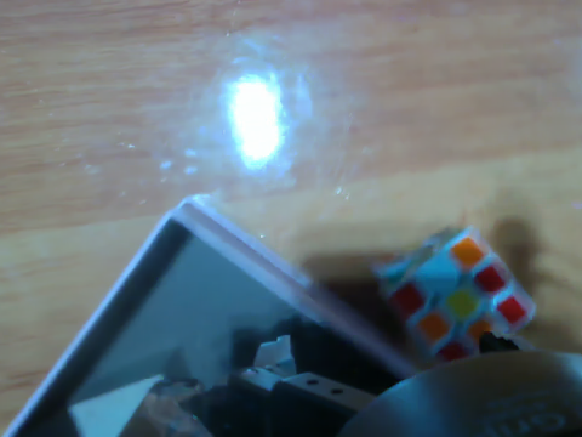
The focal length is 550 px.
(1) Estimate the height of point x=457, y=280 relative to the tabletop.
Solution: 0.06 metres.
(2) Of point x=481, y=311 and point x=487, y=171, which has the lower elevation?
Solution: Point x=487, y=171.
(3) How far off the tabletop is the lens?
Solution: 0.33 metres.
